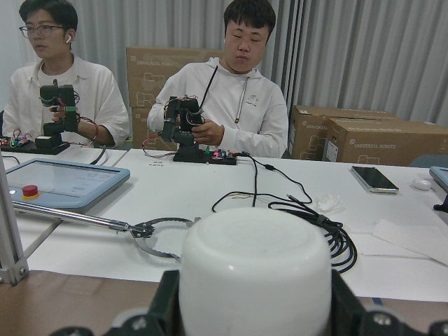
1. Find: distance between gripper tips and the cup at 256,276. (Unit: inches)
2.5
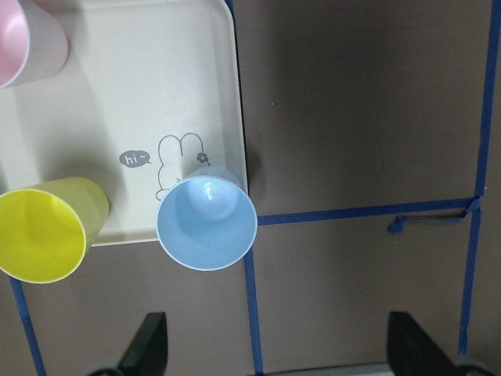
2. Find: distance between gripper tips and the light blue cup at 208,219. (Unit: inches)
7.3
